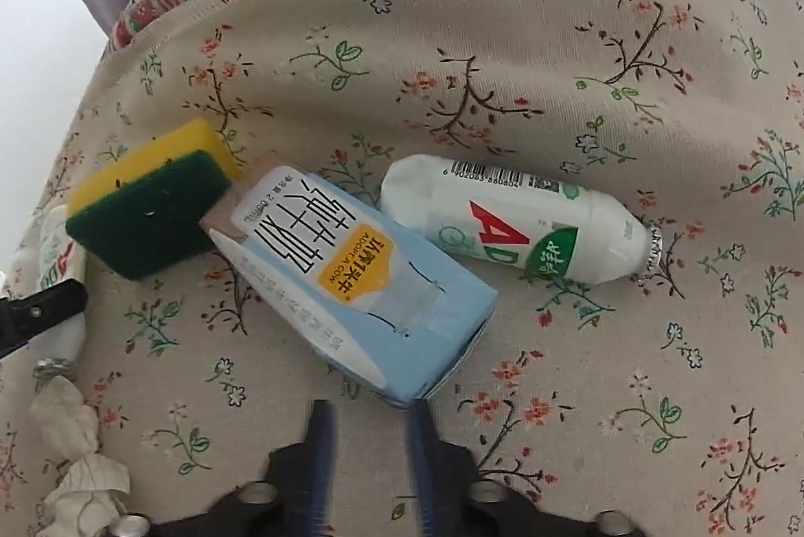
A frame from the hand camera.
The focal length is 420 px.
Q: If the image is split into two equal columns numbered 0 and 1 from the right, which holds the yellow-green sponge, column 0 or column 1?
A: column 1
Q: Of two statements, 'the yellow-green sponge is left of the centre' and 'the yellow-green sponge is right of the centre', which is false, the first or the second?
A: the second
